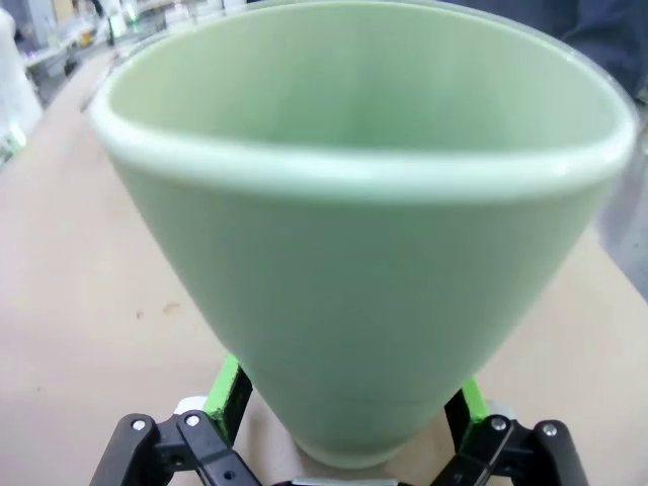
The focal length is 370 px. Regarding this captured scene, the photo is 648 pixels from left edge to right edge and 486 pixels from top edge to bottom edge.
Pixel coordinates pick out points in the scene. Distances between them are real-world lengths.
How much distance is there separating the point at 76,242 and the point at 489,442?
285 millimetres

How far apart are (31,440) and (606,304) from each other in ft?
1.118

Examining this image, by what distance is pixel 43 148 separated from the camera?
1.179 ft

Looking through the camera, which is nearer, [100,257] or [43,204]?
[100,257]

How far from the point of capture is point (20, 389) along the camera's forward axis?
171 mm

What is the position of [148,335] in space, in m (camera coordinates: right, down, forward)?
(-0.093, 0.044, 0.185)

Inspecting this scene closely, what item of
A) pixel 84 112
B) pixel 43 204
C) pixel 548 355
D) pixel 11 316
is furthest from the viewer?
pixel 84 112

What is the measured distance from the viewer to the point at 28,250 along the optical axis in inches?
9.66

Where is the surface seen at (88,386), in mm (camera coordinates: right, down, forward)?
(-128, 73, 170)

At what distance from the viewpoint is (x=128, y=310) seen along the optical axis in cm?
19.7

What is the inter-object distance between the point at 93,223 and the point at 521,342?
0.969ft

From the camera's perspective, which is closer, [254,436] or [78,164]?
[254,436]

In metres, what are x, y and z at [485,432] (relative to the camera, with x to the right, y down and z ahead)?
(0.046, 0.048, 0.086)

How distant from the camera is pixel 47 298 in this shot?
21.2 cm

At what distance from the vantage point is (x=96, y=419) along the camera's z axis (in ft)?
0.516

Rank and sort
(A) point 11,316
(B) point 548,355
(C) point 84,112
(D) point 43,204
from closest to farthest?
(B) point 548,355
(A) point 11,316
(D) point 43,204
(C) point 84,112

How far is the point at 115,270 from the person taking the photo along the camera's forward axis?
0.217 m

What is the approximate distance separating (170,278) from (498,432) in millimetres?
186

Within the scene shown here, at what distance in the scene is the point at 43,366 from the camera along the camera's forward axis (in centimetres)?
18.0

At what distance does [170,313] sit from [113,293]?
4.9 cm

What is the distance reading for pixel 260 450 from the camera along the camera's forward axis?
14.4cm

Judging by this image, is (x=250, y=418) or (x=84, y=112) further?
(x=84, y=112)

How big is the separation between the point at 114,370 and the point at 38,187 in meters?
0.257
